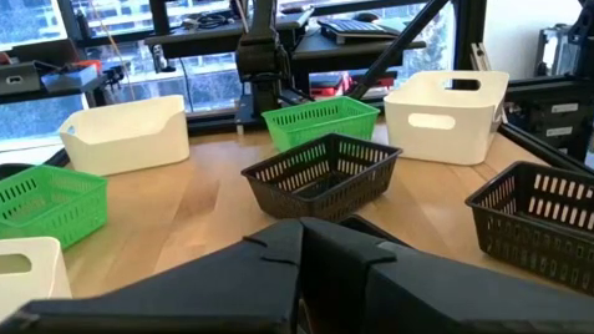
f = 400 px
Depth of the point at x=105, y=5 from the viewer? About 2.79 meters.
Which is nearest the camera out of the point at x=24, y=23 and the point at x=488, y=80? The point at x=488, y=80.
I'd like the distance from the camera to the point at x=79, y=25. About 2.84 meters.
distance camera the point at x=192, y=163 About 0.70 meters.
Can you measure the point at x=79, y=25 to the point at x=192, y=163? About 2.77 meters.
